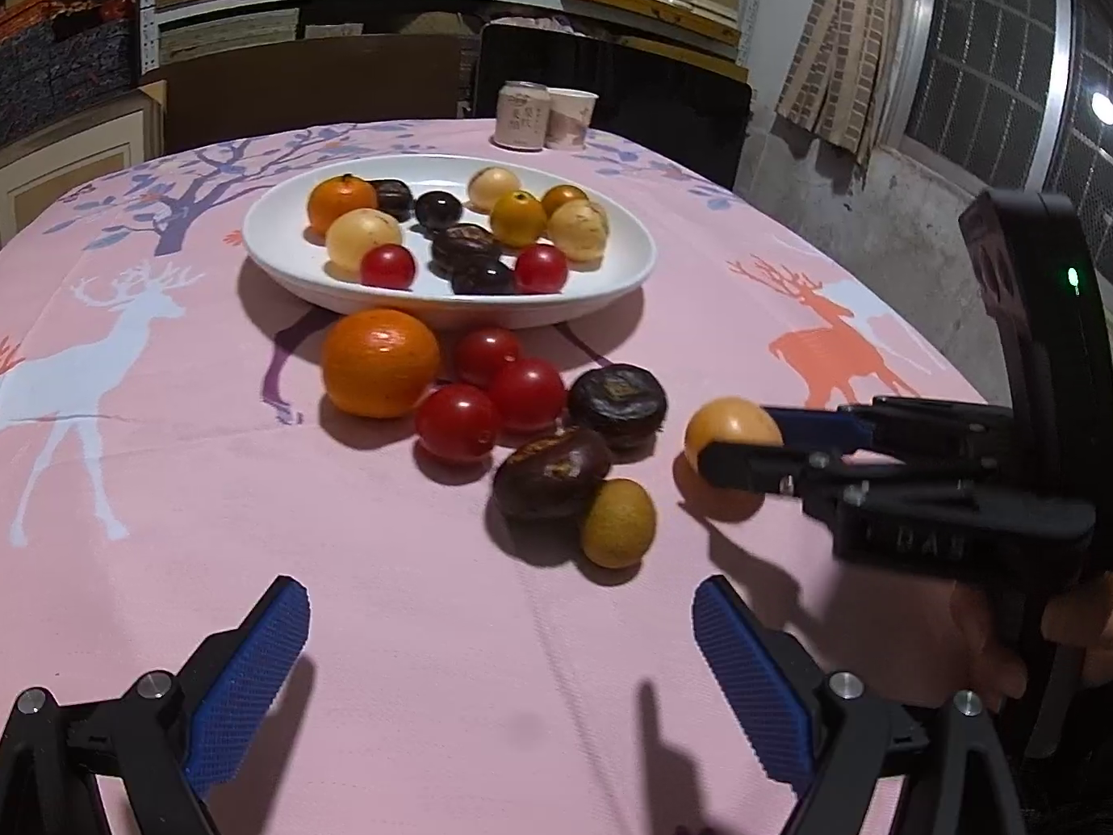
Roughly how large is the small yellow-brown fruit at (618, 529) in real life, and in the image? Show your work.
True size ≈ 2.9 cm
Opposite edges: (601, 567), (640, 485)
Apparent size = √((640 - 601)² + (567 - 485)²) = 91 px
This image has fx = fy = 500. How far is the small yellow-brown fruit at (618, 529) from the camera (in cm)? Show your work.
Depth = focal length · true size / apparent size = 500 · 2.9 / 91 = 15.9 cm
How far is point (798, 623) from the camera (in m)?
0.152
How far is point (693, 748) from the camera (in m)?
0.119
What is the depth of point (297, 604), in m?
0.106
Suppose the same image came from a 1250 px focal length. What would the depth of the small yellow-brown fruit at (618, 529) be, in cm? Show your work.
Depth = focal length · true size / apparent size = 1250 · 2.9 / 91 = 39.8 cm
